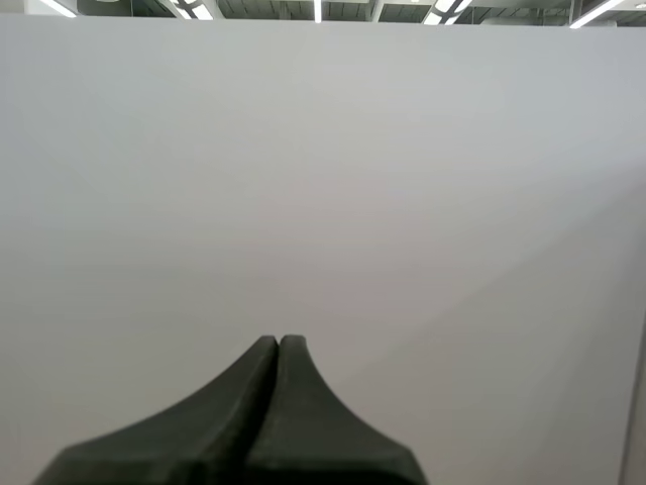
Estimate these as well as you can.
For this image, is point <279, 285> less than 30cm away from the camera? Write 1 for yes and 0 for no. 0
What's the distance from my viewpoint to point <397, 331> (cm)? Point <397, 331> sits 51.4cm from the camera.
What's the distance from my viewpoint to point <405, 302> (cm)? Looking through the camera, point <405, 302> is about 50.7cm away.
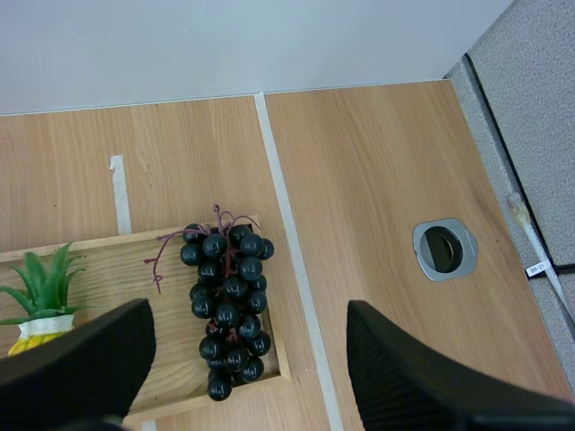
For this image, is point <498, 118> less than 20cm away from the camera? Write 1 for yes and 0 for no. 0
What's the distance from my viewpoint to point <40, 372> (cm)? Point <40, 372> sits 6.6cm from the camera.
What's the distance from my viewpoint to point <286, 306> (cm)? Looking through the camera, point <286, 306> is about 35.2cm away.
